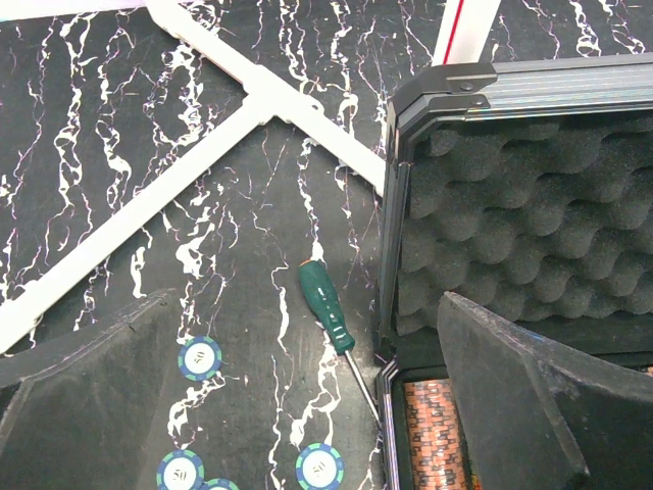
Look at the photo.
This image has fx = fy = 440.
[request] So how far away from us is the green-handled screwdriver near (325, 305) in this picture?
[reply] That's 39.3 centimetres.
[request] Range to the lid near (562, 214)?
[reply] 26.0 centimetres from the camera.
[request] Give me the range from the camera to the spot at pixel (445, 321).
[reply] 14.3 centimetres, roughly.
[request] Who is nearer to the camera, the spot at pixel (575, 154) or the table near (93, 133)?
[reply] The spot at pixel (575, 154) is closest.
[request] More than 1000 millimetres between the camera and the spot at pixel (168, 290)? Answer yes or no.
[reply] no
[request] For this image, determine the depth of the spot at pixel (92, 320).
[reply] It's 41.2 centimetres away.
